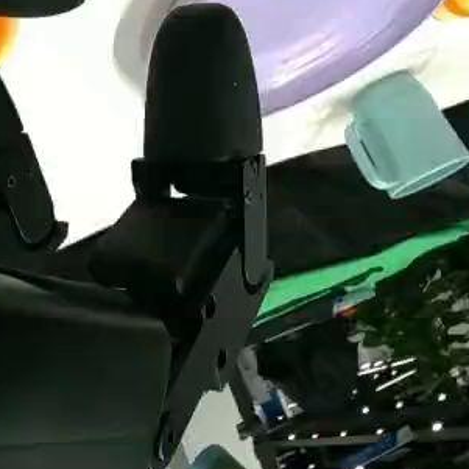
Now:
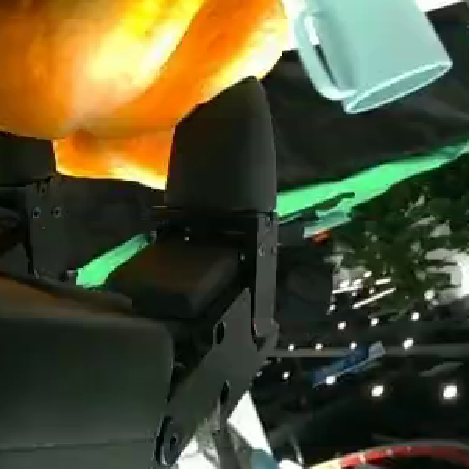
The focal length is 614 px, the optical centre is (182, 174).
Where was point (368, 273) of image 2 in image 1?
[390, 352]
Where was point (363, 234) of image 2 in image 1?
[384, 311]
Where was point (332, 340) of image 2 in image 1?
[357, 427]
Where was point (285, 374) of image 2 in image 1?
[311, 466]
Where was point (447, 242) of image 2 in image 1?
[468, 316]
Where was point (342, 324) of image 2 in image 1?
[365, 409]
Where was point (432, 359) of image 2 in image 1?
[463, 442]
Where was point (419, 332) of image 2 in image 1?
[448, 414]
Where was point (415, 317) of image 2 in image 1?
[441, 397]
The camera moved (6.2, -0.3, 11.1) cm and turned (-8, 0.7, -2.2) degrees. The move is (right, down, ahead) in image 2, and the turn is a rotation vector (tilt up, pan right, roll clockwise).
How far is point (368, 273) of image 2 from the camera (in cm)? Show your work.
Same point in image 1: (390, 352)
Lens distortion: small
Without the rotation = (390, 352) rotated by (8, -0.7, 2.2) degrees = (370, 269)
Parallax in y = 269 - 273 = -4 px, too small to triangulate
Depth ≈ 446.5 cm
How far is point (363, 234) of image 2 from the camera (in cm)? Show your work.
Same point in image 1: (384, 311)
Lens distortion: small
Without the rotation = (384, 311) rotated by (8, -0.7, 2.2) degrees = (368, 230)
Parallax in x = 368 - 363 = 5 px, too small to triangulate
Depth ≈ 446.5 cm
